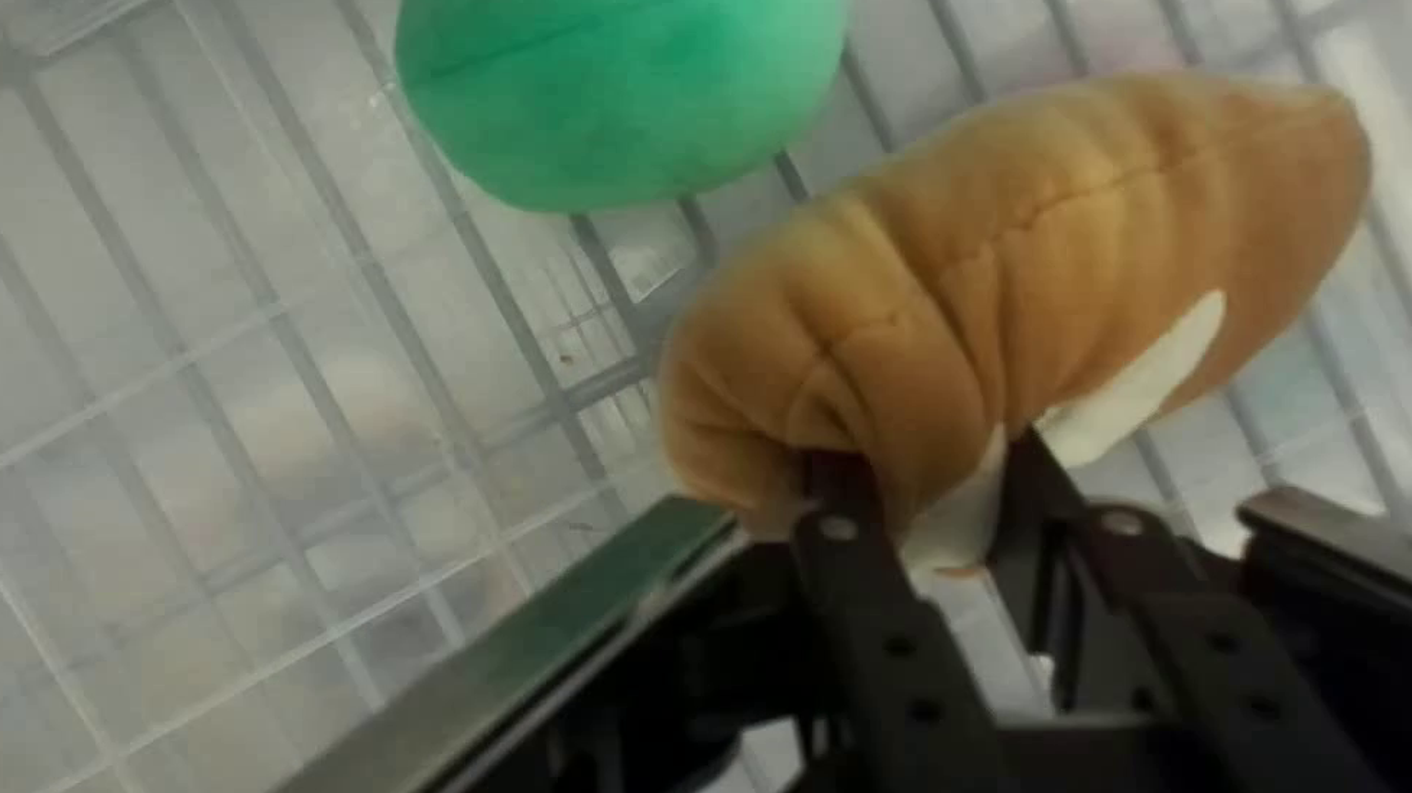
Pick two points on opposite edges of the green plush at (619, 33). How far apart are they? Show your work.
True span ≈ 6.6 cm
Edges: (396, 33), (846, 33)
Span in the image = 846 − 396 = 450 px
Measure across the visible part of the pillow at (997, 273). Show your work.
True span ≈ 5.6 cm
Edges: (904, 151), (1124, 439)
Span in the image = √((1124 − 904)² + (439 − 151)²) = 362 px
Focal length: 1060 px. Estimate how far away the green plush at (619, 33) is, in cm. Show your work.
Distance = focal length × true span / span in the image = 1060 × 6.6 / 450 = 15.5 cm
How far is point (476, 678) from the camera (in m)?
0.101
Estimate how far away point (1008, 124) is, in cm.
15.0
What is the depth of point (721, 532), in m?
0.125
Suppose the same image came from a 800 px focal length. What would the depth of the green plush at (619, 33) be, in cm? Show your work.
Distance = focal length × true span / span in the image = 800 × 6.6 / 450 = 11.7 cm
